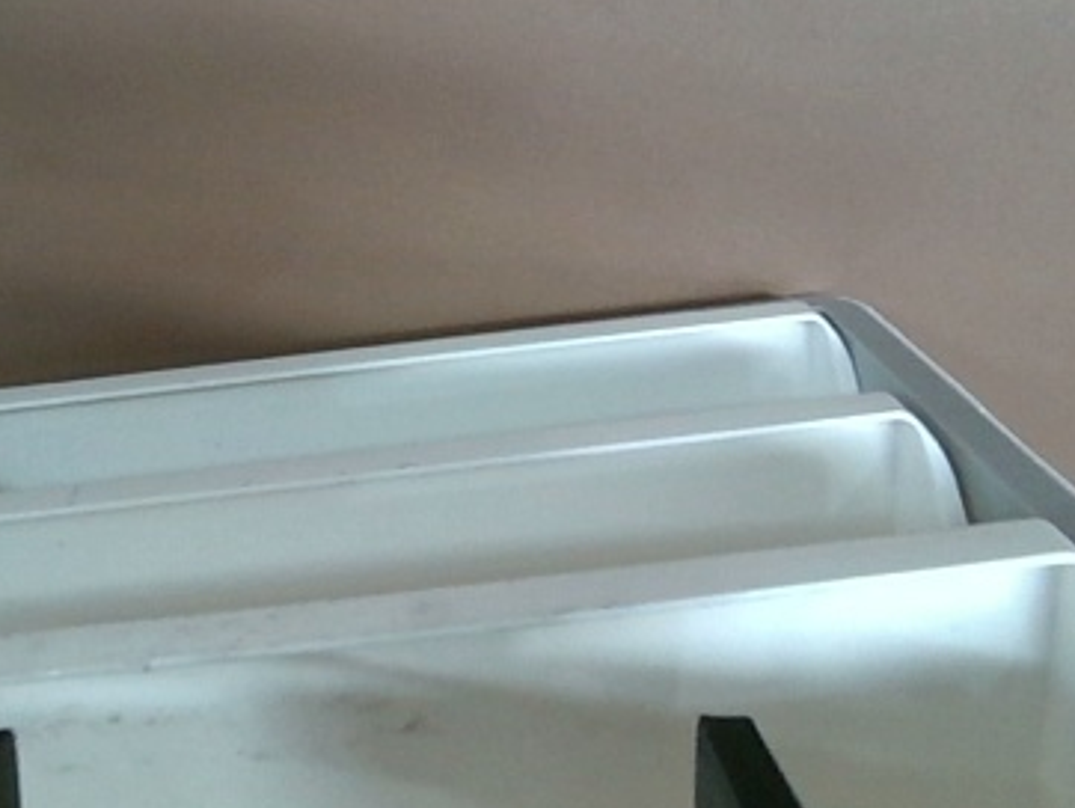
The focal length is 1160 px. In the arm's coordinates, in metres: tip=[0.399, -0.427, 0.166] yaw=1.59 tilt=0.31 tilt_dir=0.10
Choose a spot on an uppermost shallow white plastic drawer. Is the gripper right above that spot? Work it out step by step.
Uppermost shallow white plastic drawer: at (432, 390)
Where the gripper would land: (367, 672)
Error right in the picture: about 0.014 m
Error up in the picture: about -0.019 m, after correcting for the viewing angle (in raw pixels, the point is above the landing spot)
Picture right, in the arm's axes = (cos(yaw), sin(yaw)) = (cos(1.59), sin(1.59)) = (-0.019, 1.000)
Picture up, in the arm's axes = (-sin(yaw), cos(yaw)) = (-1.000, -0.019)
Move = error right * picture right + error up * picture up = 0.014 * (-0.019, 1.000) + (-0.019) * (-1.000, -0.019) = (0.019, 0.014) m
Goal = tip + move = (0.399, -0.427) + (0.019, 0.014) = (0.418, -0.413) m
Distance to move = sqrt(0.019^2 + 0.014^2) = 0.024 m
Lined up (within 0.02 m)? 0.024 >= 0.02, so no
